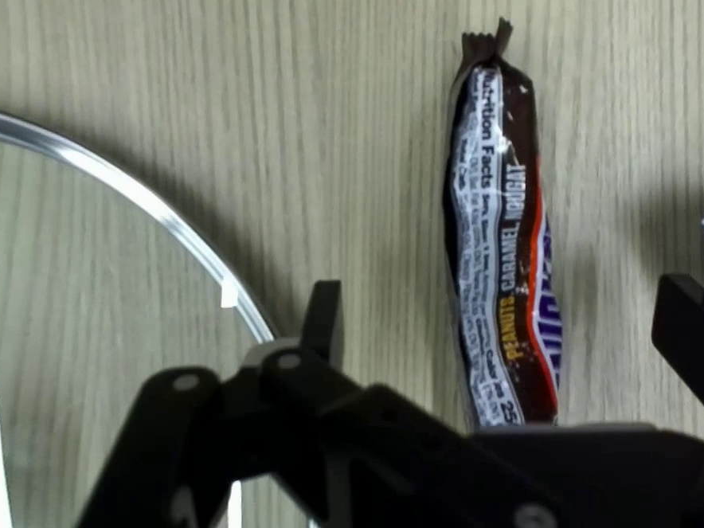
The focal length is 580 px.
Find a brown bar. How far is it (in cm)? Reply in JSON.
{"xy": [504, 232], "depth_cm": 16.8}
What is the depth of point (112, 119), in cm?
18.9
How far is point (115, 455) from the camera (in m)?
0.087
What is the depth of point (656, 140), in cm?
18.7
